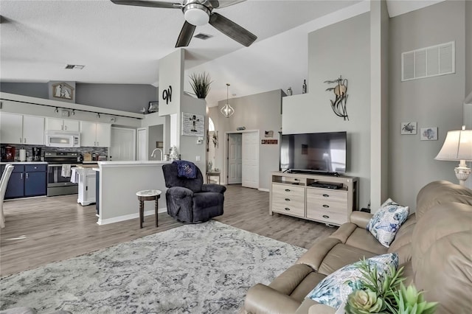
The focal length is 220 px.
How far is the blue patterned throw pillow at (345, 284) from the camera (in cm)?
92.1
